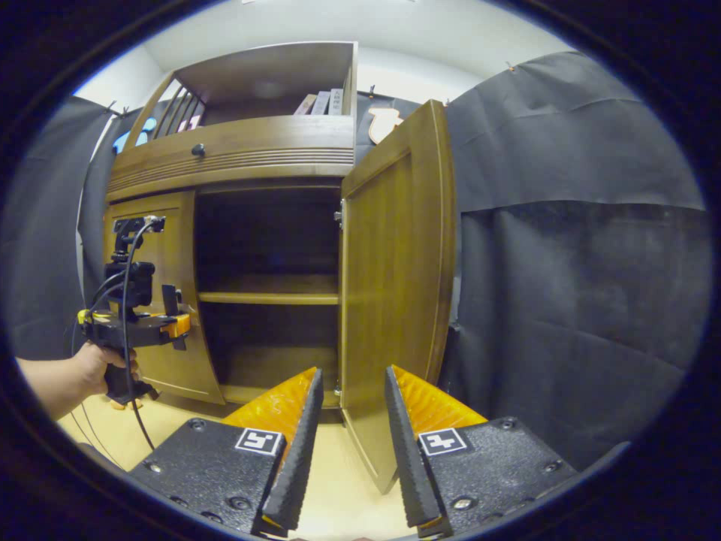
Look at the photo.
Please tell me the depth of the shoe cabinet at (231, 158) as seen from the camera. Report lengths in cm.
approx. 33.1 centimeters
Under 71 centimeters from the camera, point (228, 200)?
yep
Please estimate how far the shoe cabinet at (231, 158) lies from point (452, 230). Report lengths in cm.
approx. 39.6 centimeters
Point (314, 99) to point (228, 200), how far in cm?
approx. 46.7 centimeters
Relative to the camera, is point (312, 107) farther off than point (309, 173)?
yep
How far from the camera would you say point (314, 99) is in cm?
approx. 56.6 centimeters
